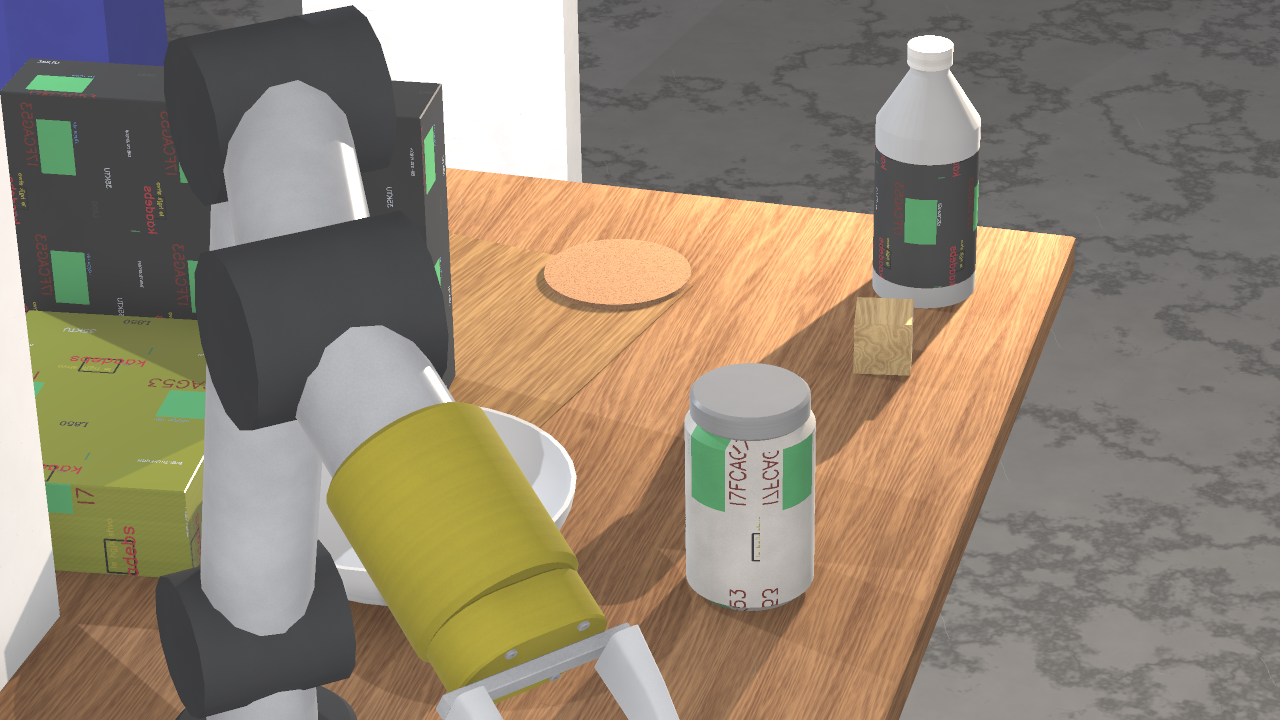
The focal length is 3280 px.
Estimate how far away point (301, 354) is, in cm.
130.0
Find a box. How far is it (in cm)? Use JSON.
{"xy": [120, 440], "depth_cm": 193.6}
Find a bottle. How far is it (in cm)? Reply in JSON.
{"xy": [926, 183], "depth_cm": 216.2}
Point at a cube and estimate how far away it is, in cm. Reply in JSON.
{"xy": [883, 336], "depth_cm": 211.0}
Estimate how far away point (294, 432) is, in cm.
156.0
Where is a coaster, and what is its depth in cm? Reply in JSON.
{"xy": [617, 274], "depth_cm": 224.6}
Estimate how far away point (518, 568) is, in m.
1.257
